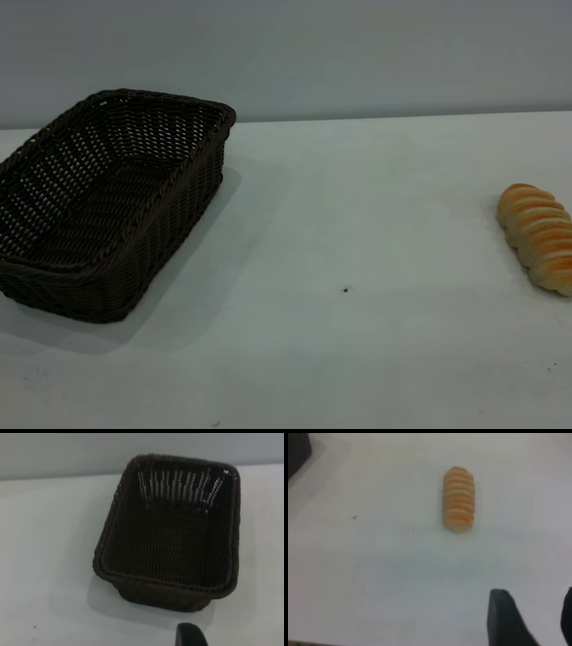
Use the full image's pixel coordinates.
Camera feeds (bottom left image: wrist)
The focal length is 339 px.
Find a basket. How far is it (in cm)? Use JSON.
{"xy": [172, 538], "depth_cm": 61.4}
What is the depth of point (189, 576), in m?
0.56
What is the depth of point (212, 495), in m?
0.63
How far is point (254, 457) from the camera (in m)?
0.75
